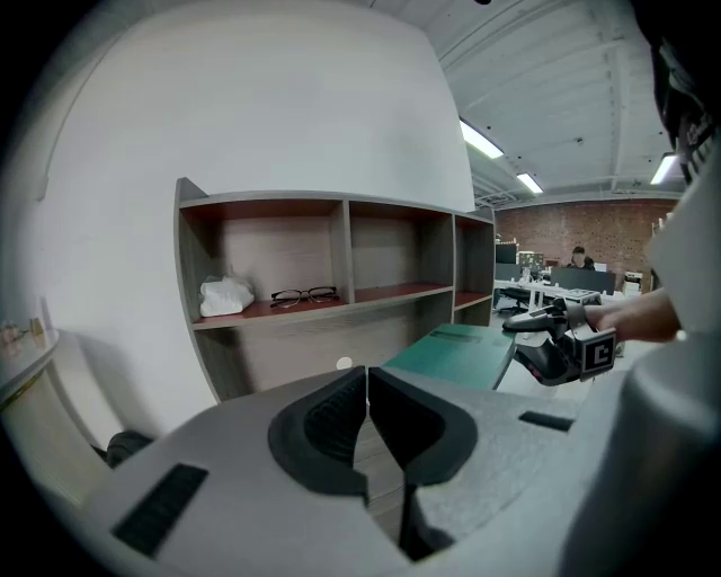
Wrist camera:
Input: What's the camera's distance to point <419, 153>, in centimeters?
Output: Roughly 50.0 cm.
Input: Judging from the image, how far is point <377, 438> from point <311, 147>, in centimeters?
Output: Roughly 76.9 cm.
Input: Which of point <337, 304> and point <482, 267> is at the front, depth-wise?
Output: Point <337, 304>.
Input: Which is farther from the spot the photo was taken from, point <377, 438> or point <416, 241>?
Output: Point <416, 241>.
